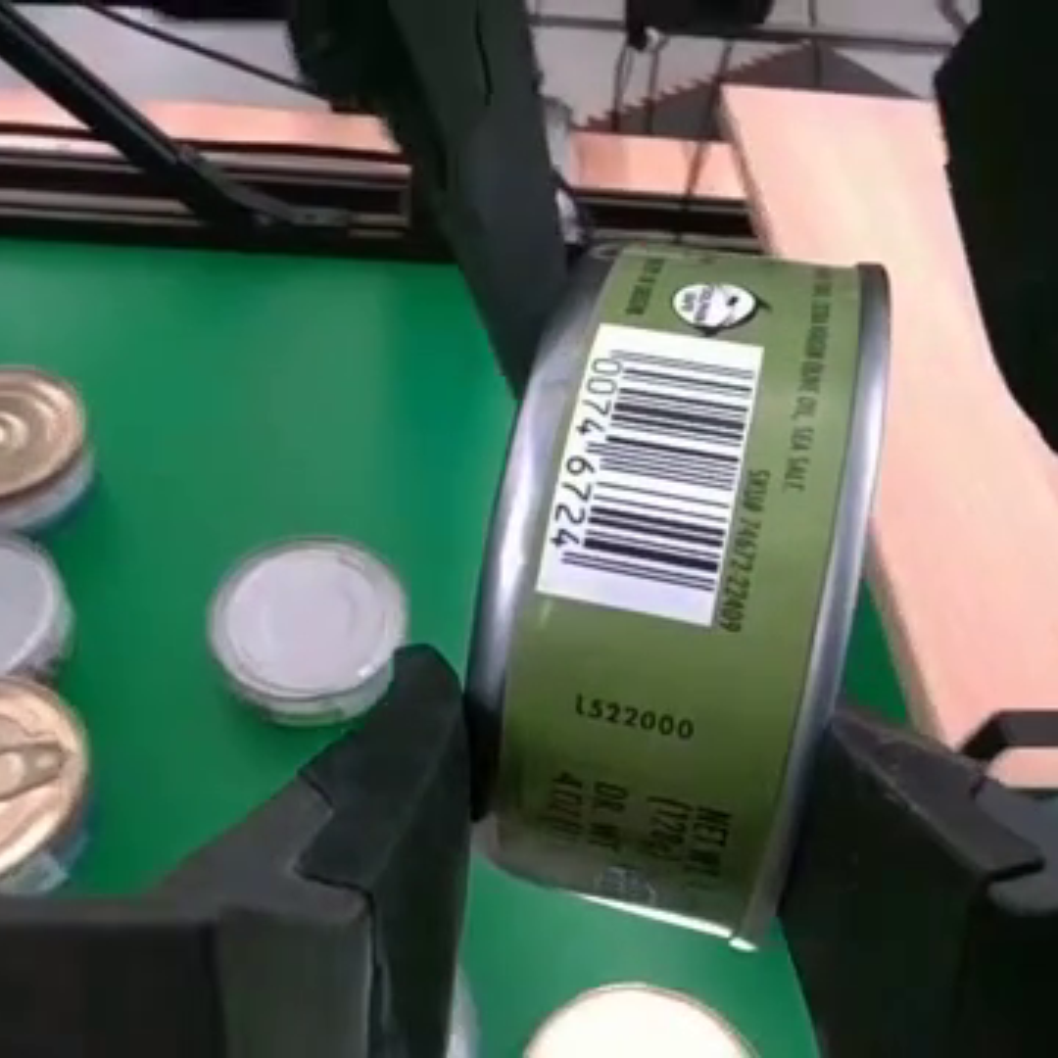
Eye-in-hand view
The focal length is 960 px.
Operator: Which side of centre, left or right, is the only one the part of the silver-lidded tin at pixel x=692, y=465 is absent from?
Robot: Left.
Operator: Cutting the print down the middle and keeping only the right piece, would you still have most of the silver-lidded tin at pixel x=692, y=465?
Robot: Yes.
